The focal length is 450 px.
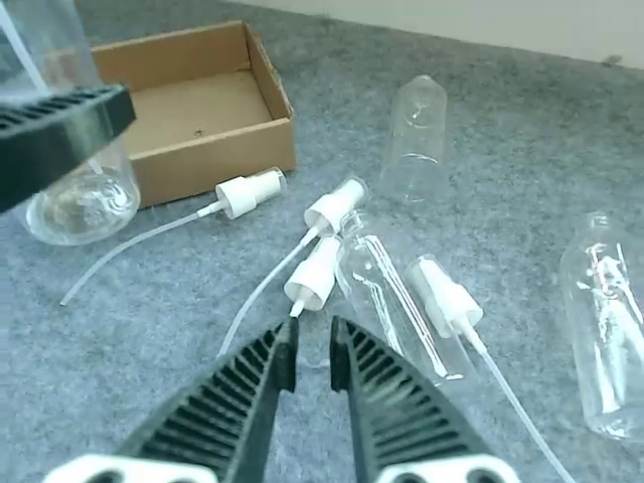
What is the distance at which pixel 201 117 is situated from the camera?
1.162 ft

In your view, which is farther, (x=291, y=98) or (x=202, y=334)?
(x=291, y=98)

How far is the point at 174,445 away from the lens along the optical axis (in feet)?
0.27

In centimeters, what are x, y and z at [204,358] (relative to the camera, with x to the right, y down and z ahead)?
(-6.4, 5.8, 22.6)

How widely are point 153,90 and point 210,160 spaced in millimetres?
143

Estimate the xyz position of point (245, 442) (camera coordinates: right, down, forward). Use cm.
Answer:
(-1.6, 3.7, 8.4)

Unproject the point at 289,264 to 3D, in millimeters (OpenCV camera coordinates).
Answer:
(-26, 13, 262)

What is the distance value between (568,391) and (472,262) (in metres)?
0.08

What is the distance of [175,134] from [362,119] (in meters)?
0.14

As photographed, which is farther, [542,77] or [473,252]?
[542,77]

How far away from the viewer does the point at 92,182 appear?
0.15 meters

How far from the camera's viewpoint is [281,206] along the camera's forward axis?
0.29 meters

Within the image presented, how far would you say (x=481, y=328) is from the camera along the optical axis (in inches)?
9.07

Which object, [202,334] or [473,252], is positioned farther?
[473,252]

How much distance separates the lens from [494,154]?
31.5cm

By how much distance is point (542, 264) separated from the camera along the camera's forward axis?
254 millimetres

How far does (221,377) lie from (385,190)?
0.21 meters

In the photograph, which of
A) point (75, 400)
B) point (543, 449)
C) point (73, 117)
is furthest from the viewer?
point (75, 400)

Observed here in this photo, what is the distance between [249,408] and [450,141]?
0.902ft

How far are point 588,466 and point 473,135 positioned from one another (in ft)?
0.73

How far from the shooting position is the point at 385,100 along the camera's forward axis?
363 mm

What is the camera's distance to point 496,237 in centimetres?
26.8

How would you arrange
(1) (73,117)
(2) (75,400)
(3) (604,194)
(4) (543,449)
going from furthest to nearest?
(3) (604,194) → (2) (75,400) → (4) (543,449) → (1) (73,117)
